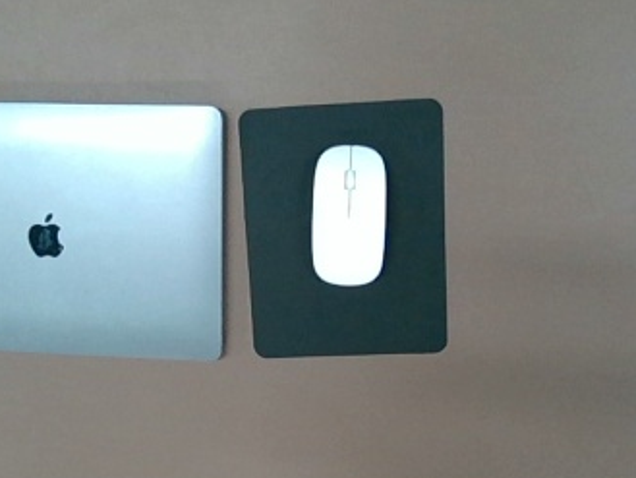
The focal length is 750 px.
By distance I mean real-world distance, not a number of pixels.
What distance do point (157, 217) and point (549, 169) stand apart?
1.051 feet

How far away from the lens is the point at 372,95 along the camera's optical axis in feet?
1.99

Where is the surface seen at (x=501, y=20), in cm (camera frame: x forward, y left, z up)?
(59.6, -14.2, 16.8)

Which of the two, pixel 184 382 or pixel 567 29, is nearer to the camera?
pixel 567 29

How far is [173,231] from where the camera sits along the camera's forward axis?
62.2 centimetres

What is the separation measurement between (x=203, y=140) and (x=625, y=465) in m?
0.45

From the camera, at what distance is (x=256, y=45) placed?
608 mm

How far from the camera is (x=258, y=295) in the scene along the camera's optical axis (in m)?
0.63

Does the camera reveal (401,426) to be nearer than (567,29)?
No

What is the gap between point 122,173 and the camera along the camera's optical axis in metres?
0.62

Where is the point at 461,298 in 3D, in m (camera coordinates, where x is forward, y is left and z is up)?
(0.624, -0.119, -0.050)

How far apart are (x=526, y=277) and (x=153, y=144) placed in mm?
324

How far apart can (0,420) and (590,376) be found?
1.701ft

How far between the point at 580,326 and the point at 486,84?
0.21 metres

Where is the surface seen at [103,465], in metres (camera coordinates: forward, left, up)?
(0.658, 0.194, -0.204)

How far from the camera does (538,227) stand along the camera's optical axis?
2.013ft

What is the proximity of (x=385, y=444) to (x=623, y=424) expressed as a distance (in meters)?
0.20

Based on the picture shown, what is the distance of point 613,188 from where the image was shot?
0.61 meters

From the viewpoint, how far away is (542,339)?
0.62 m

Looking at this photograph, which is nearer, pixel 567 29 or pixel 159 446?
pixel 567 29

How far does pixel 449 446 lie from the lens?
639 millimetres
